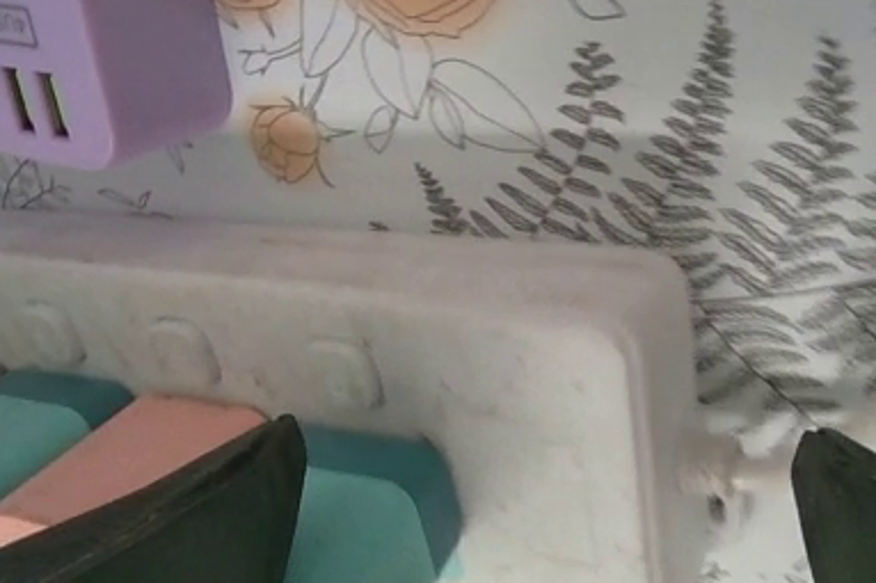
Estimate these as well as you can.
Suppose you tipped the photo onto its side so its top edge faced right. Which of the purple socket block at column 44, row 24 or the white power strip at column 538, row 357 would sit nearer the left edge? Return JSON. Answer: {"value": "the white power strip"}
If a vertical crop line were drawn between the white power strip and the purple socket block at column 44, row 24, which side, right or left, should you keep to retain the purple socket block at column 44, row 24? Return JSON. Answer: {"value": "left"}
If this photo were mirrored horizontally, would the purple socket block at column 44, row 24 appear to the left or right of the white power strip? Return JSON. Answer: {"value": "right"}
